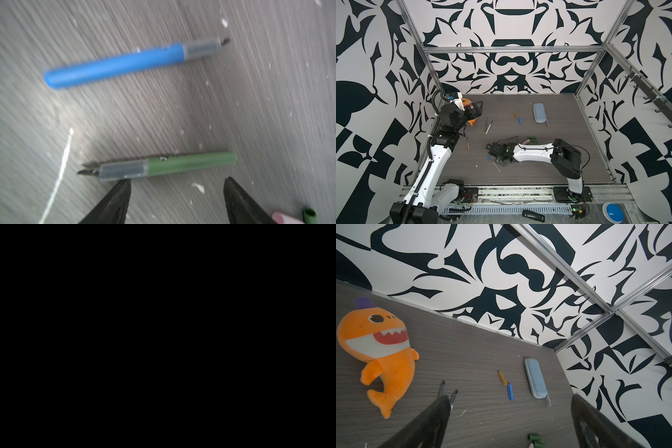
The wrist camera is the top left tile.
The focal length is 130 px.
What does the green pen seen at (181, 164) measure lengthwise?
a. 25.4cm
b. 12.4cm
c. 6.0cm
b

What's the as-the-crow-flies distance from the green pen seen at (181, 164) to the blue pen seen at (120, 63)?
a. 60.3cm
b. 8.2cm
c. 15.9cm
d. 31.0cm
b

Now determine: the blue pen seen at (120, 63) or the green pen seen at (181, 164), which is farther from the camera?
a. the green pen
b. the blue pen
a

